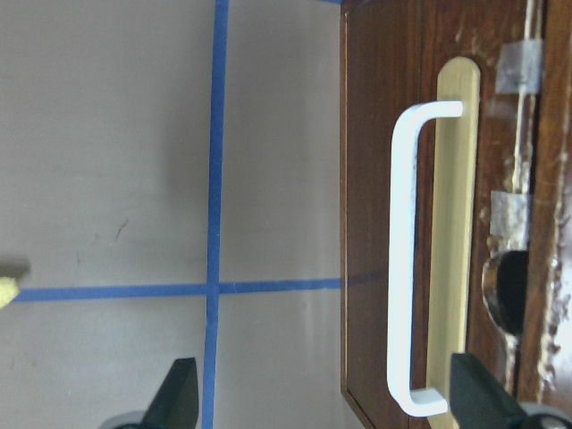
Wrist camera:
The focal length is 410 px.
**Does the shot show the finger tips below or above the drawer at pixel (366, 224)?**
below

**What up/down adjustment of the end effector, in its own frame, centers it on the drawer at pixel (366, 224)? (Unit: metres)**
0.033 up

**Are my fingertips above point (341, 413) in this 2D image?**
yes

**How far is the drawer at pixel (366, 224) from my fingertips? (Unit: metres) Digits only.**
0.173

